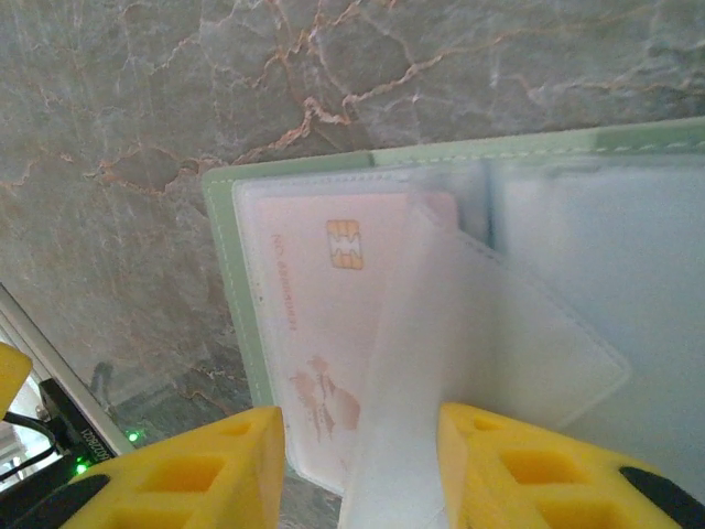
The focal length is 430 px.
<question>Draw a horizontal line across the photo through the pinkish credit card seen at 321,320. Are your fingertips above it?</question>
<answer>No.</answer>
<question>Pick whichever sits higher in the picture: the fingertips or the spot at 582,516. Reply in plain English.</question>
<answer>In the picture, the fingertips appear higher than the spot at 582,516.</answer>
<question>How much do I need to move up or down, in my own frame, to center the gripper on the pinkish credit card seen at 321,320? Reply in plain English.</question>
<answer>The up/down offset of the pinkish credit card seen at 321,320 from the tool axis, in the tool frame, is 8 mm up.</answer>
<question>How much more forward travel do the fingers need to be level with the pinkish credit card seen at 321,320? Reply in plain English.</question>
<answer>Along where the gripper points, the separation between its tips and the pinkish credit card seen at 321,320 is 28 mm.</answer>
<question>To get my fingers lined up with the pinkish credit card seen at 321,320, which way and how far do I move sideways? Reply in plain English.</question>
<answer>Taken left-right from the claw, the pinkish credit card seen at 321,320 is located 10 mm left.</answer>
